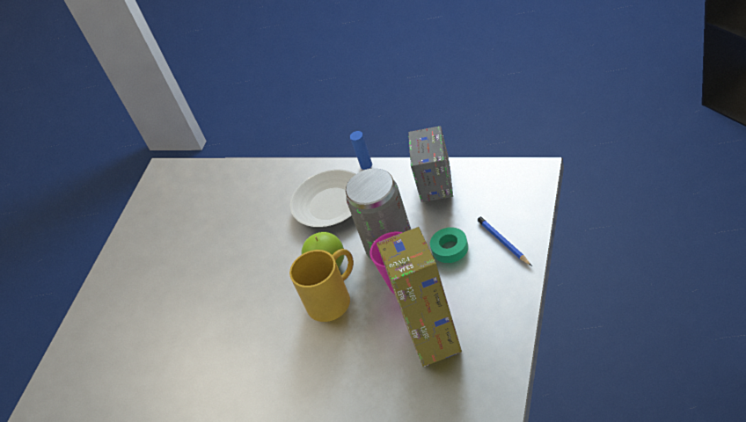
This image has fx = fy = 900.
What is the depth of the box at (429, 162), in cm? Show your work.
Actual span ~ 12.5 cm
Edges: (423, 129), (436, 199)
Span in the image = sqrt((436 - 423)**2 + (199 - 129)**2) = 71 px
Distance = focal length * actual span / span in the image = 900 * 12.5 / 71 = 158.5 cm
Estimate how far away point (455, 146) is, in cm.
273.8
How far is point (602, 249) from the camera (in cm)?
234.3
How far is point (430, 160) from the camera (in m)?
1.550
